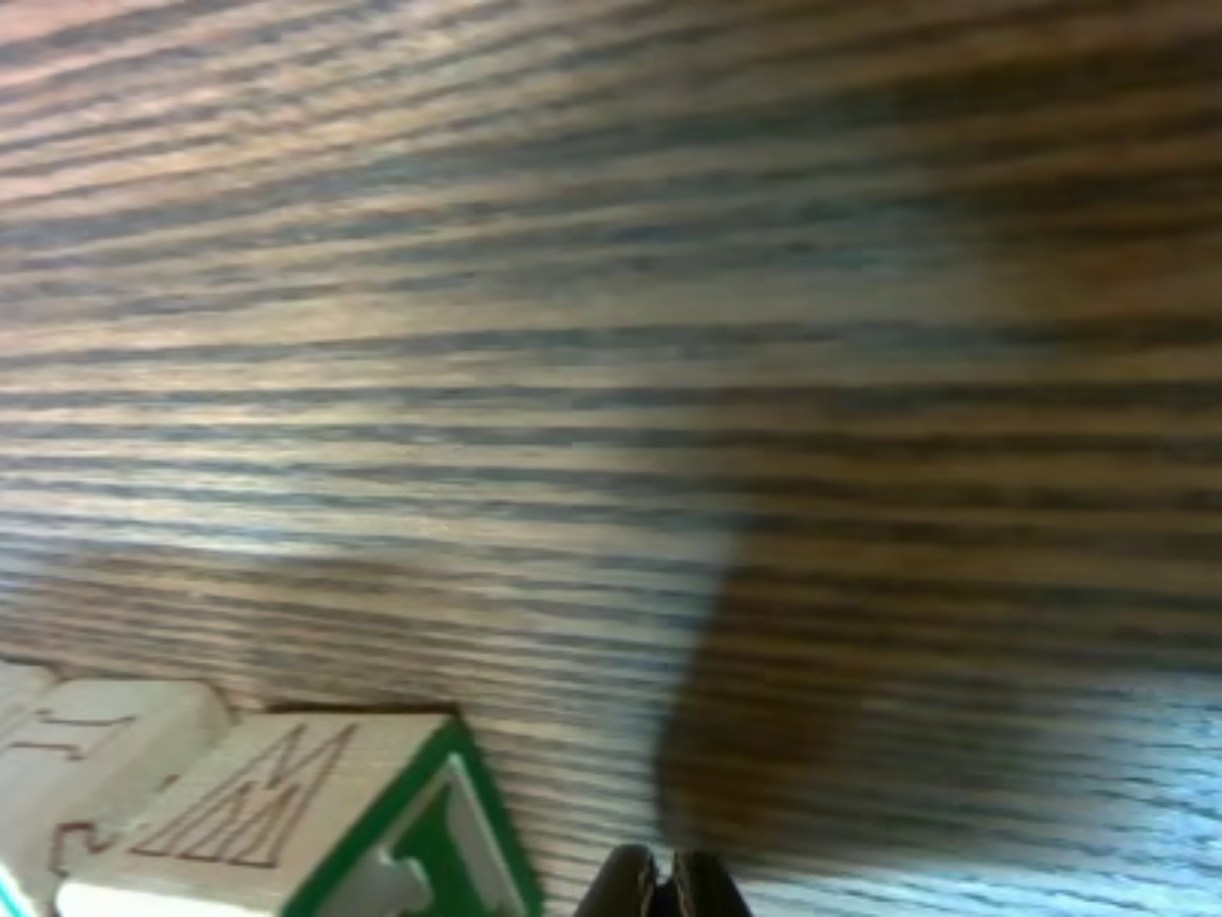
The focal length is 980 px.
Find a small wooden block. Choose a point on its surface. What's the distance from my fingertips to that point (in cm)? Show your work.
Where the fingertips would meet: at (658, 900), depth ≈ 9.5 cm
Small wooden block: at (300, 912), depth ≈ 8.5 cm
Ahead = object depth - fingertip depth = 8.5 - 9.5 = -1.0 cm
Right of the fingertips ≈ -3.1 cm
Down from the fingertips ≈ -0.2 cm
Distance = √(ahead² + right² + down²) = √((-1.0)² + (-3.1)² + (-0.2)²) = 3.3 cm
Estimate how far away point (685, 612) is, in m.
0.086
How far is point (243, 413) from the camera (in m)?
0.095
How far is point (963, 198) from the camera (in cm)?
6.2
